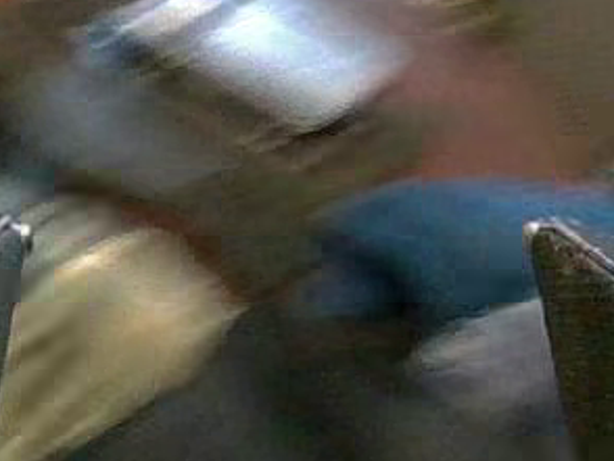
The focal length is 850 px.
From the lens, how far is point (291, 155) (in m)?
0.545

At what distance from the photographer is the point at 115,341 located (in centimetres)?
31.8

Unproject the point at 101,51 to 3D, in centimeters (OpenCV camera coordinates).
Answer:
(-14.4, -12.5, 57.7)

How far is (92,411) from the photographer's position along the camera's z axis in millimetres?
321

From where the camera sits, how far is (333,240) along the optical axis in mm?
316

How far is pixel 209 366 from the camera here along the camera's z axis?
0.913 feet

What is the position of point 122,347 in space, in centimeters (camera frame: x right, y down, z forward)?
(-6.9, 4.3, 31.8)

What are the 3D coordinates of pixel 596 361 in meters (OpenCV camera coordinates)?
(0.031, 0.014, 0.098)

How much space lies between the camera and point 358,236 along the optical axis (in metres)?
0.303

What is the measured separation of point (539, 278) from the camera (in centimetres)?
11.7

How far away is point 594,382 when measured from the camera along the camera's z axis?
9.9cm

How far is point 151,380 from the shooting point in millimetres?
316

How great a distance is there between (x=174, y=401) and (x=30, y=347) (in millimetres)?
81
